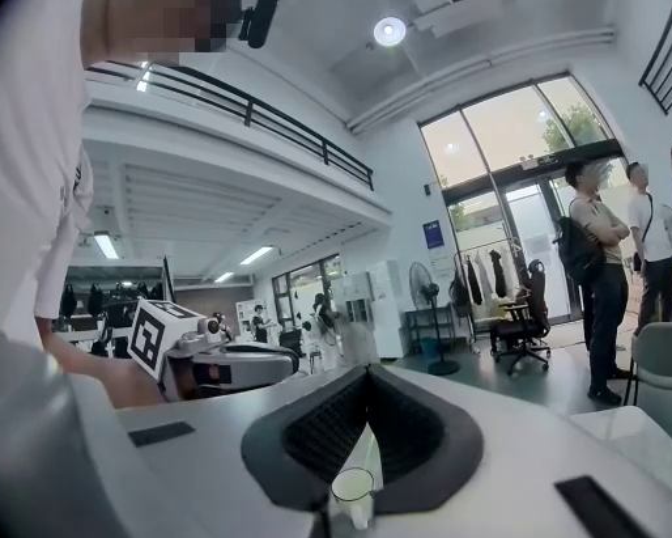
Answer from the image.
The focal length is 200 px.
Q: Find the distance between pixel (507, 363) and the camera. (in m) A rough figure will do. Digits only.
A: 1.7
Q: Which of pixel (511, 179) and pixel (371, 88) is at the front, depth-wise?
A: pixel (511, 179)
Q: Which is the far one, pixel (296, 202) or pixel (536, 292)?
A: pixel (296, 202)
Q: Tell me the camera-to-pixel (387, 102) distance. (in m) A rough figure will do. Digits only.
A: 3.2
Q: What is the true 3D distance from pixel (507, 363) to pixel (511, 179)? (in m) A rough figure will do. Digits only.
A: 2.8
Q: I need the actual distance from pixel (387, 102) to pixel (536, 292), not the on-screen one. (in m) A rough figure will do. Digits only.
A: 4.1
